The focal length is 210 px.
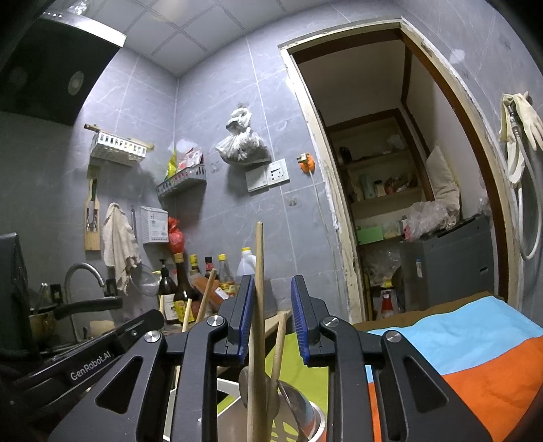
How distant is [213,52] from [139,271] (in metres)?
1.420

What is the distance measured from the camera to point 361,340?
73mm

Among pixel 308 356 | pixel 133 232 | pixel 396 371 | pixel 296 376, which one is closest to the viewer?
pixel 396 371

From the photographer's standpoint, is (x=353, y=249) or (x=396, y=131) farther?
(x=396, y=131)

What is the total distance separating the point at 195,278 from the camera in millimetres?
646

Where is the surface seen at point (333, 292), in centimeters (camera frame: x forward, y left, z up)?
(65.4, -21.6, -21.9)

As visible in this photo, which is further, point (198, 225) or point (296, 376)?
point (198, 225)

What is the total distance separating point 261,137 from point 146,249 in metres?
0.690

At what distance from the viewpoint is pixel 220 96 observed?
932mm

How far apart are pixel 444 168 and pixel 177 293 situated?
1749mm

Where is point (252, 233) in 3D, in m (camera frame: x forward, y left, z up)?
(0.792, 0.064, -0.024)

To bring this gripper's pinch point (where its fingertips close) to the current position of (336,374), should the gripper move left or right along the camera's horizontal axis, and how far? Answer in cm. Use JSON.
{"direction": "right", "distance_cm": 2.2}

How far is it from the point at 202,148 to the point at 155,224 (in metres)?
0.433

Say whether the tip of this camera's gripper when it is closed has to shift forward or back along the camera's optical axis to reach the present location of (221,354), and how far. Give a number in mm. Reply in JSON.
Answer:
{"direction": "back", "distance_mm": 60}

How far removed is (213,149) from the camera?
91.2cm

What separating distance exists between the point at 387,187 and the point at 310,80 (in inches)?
47.50

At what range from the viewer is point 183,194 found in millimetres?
979

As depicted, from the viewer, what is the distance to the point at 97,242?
58.3cm

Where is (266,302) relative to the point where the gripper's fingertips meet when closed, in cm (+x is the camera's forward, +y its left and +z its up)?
(54.1, 0.9, -21.7)

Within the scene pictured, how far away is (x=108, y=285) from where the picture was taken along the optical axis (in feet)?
1.857

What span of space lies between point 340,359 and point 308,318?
0.029 m

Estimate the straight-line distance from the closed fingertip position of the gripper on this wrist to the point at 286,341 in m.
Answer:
0.350

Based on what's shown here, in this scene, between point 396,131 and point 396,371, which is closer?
point 396,371

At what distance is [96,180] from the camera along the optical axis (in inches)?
23.98

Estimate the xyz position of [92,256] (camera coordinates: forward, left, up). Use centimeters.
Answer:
(55.7, 65.0, -11.0)

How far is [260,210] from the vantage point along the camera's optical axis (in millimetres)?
785

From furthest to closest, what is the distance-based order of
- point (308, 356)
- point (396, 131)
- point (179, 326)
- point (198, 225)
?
point (396, 131) > point (198, 225) > point (179, 326) > point (308, 356)
